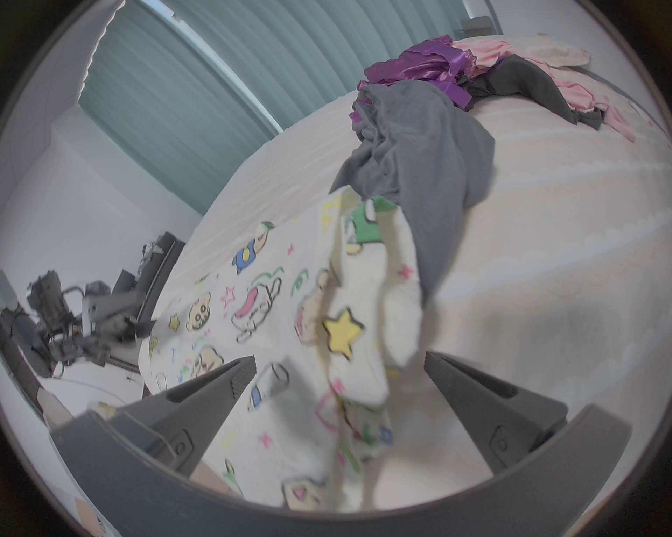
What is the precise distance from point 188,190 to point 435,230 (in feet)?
8.674

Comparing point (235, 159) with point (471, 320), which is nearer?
point (471, 320)

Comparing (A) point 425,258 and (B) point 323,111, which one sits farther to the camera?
(B) point 323,111

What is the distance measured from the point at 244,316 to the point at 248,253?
0.060 metres

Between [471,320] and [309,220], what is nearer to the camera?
[471,320]

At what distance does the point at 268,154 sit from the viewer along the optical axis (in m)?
0.703

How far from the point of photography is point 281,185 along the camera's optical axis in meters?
0.351

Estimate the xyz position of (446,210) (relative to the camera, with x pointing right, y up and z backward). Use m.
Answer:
(0.061, 0.032, -0.087)

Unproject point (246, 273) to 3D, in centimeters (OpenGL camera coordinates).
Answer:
(-7.6, -0.4, -14.5)

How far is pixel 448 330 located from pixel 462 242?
6.1 cm

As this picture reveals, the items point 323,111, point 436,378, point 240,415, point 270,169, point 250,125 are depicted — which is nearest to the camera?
point 436,378

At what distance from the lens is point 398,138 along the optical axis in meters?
0.103

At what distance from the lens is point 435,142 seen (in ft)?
0.285

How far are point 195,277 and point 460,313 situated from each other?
19.68 inches

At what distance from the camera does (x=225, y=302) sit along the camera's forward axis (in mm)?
150

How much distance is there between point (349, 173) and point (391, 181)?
3.74 inches

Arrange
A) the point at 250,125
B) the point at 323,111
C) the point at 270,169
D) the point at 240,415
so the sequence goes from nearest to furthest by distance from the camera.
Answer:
1. the point at 240,415
2. the point at 270,169
3. the point at 323,111
4. the point at 250,125

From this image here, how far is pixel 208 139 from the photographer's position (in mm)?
1260

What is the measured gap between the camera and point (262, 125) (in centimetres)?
120.7

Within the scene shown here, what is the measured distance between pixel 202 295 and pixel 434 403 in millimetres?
234

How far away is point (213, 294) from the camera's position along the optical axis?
0.555 ft

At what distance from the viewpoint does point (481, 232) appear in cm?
10.4

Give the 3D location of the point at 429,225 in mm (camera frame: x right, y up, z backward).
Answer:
(49, 23, -86)
